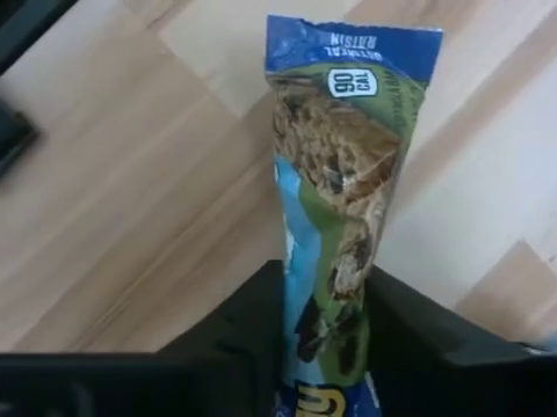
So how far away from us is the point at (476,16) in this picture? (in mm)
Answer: Roughly 114 millimeters
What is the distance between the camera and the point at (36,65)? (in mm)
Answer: Roughly 103 millimeters
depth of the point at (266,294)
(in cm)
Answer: Roughly 8.2 centimeters
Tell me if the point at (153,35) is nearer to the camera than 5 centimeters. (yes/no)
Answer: No
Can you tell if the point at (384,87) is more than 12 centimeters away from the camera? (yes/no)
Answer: No
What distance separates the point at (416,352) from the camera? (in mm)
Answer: Roughly 66 millimeters
